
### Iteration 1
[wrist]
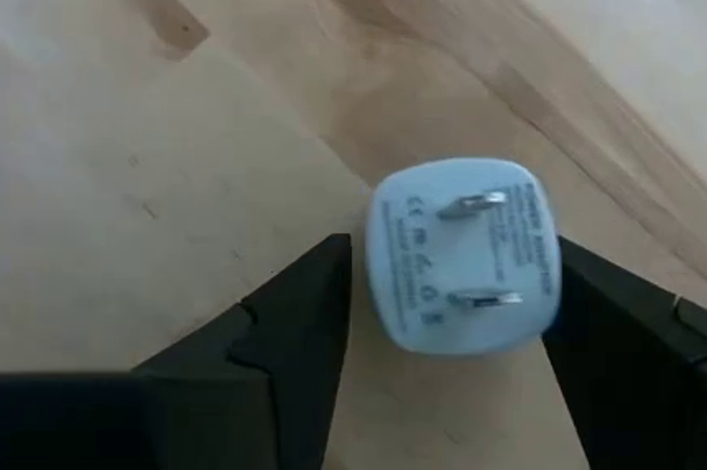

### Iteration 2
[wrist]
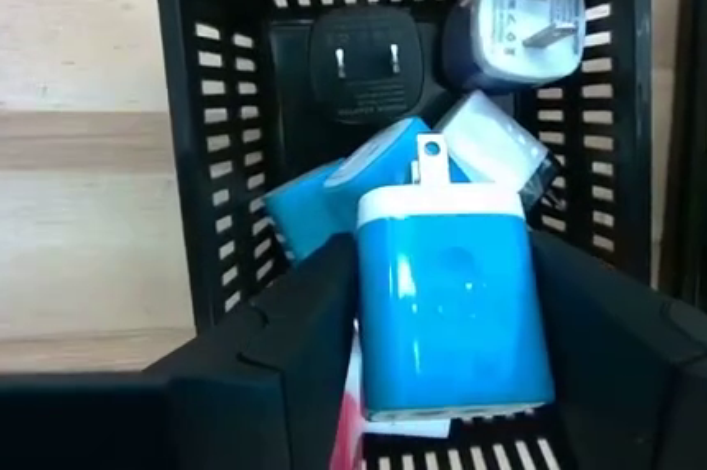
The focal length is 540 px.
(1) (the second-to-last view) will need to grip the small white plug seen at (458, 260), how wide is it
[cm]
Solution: 3.2 cm.
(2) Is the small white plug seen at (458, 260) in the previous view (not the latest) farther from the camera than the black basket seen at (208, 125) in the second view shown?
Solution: No.
